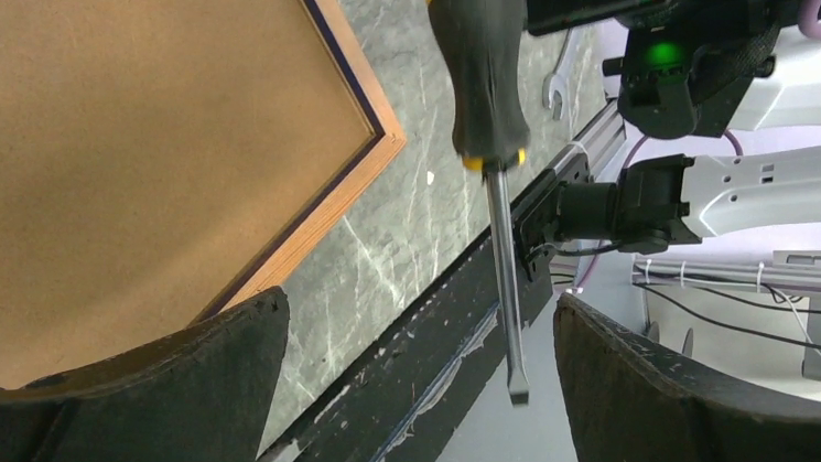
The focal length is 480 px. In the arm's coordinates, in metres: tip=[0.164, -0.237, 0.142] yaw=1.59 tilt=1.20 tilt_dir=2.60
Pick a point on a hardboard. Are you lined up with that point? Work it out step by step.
Hardboard: pixel (188, 135)
Going straight down, the gripper lands at: (215, 282)
Error right in the image ≈ -0.015 m
Error up in the image ≈ 0.066 m
Image right, in the arm's axes = (cos(yaw), sin(yaw)) = (cos(1.59), sin(1.59)) = (-0.019, 1.000)
Image up, in the arm's axes = (-sin(yaw), cos(yaw)) = (-1.000, -0.019)
Move = error right × image right + error up × image up = -0.015 × (-0.019, 1.000) + 0.066 × (-1.000, -0.019) = (-0.066, -0.016) m
Goal = tip + move = (0.164, -0.237) + (-0.066, -0.016) = (0.098, -0.253) m
Distance to move = √((-0.066)² + (-0.016)²) = 0.068 m
Lined up (within 0.02 m)? 0.068 ≥ 0.02, so no
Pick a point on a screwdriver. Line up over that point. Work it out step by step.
Screwdriver: pixel (474, 2)
Going straight down, the gripper lands at: (215, 282)
Error right in the image ≈ -0.034 m, ignoring height (the point only appears right of the landing spot because of the viewpoint)
Error up in the image ≈ 0.067 m
Image right, in the arm's axes = (cos(yaw), sin(yaw)) = (cos(1.59), sin(1.59)) = (-0.019, 1.000)
Image up, in the arm's axes = (-sin(yaw), cos(yaw)) = (-1.000, -0.019)
Move = error right × image right + error up × image up = -0.034 × (-0.019, 1.000) + 0.067 × (-1.000, -0.019) = (-0.066, -0.035) m
Goal = tip + move = (0.164, -0.237) + (-0.066, -0.035) = (0.098, -0.272) m
Distance to move = √((-0.066)² + (-0.035)²) = 0.075 m
Lined up before moving (within 0.02 m)? 0.075 ≥ 0.02, so no
